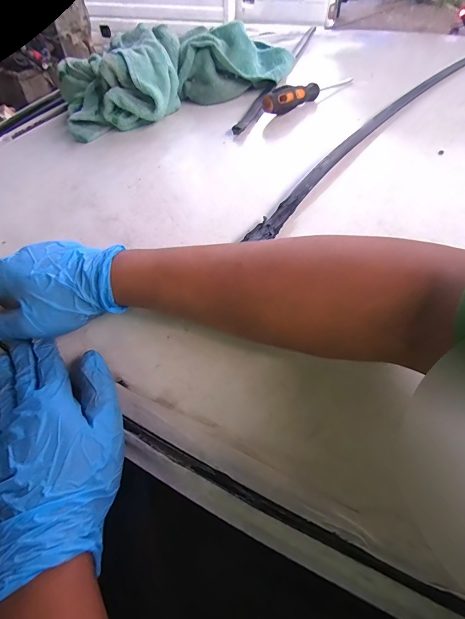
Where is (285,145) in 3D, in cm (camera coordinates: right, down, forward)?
(7.3, -22.6, 45.3)

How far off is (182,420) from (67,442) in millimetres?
78

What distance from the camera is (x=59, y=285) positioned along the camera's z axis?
0.255m

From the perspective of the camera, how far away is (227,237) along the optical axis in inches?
13.52

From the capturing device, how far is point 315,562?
8.11 inches

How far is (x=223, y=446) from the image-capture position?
0.237 meters

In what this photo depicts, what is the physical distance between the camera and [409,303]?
0.188 metres

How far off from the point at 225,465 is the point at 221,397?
4.8cm

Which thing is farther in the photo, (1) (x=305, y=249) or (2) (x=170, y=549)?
(2) (x=170, y=549)

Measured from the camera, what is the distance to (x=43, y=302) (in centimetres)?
25.4

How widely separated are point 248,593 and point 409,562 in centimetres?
16.5

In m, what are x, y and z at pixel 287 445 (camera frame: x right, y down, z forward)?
(0.039, 0.096, 0.231)

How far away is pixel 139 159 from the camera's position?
1.477 ft

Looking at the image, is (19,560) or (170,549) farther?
(170,549)

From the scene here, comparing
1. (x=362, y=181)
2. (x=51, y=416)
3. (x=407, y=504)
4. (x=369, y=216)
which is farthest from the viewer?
(x=362, y=181)

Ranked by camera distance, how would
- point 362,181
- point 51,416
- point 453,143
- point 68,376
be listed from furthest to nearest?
1. point 453,143
2. point 362,181
3. point 68,376
4. point 51,416

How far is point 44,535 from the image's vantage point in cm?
18.7

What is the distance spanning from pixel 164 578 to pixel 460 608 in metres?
0.202

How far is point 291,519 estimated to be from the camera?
214mm

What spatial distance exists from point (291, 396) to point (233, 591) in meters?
0.190

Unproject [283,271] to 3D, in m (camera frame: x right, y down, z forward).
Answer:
(0.034, -0.025, 0.217)

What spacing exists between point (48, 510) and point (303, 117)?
0.551 metres

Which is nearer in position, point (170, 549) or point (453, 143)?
point (170, 549)
